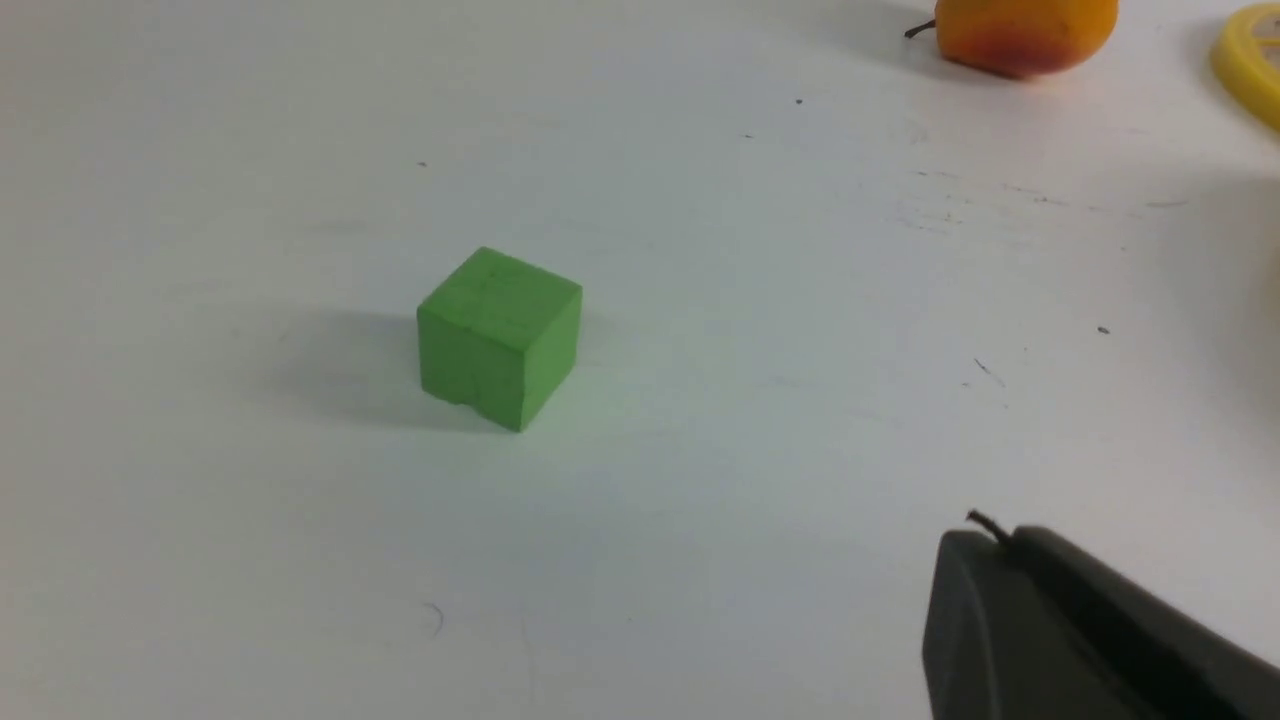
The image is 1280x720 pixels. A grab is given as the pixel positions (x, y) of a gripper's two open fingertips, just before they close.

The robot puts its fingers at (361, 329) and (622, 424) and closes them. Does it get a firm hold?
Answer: Yes

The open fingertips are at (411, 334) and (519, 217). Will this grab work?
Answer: No

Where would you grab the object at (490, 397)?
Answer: [[392, 316], [615, 415]]

